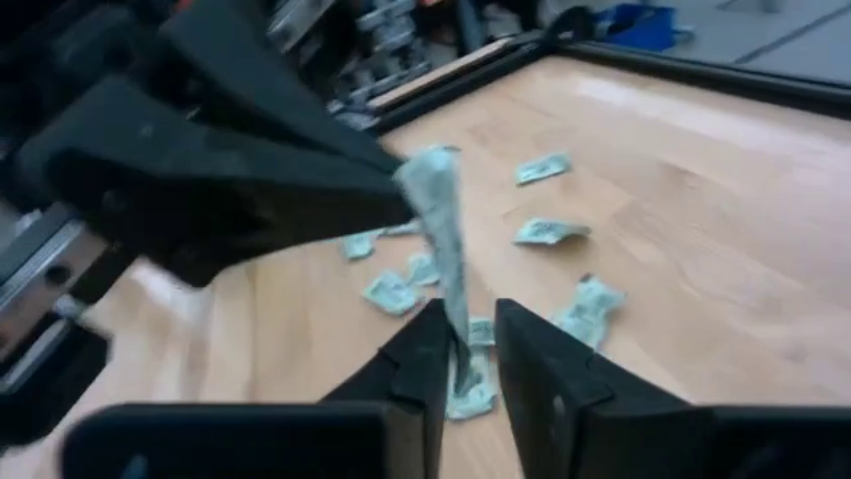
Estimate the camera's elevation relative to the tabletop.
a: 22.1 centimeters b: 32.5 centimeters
a
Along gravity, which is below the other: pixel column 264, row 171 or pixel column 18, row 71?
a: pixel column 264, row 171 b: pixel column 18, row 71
a
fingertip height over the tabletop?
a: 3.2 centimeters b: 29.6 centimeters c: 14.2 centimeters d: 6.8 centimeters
c
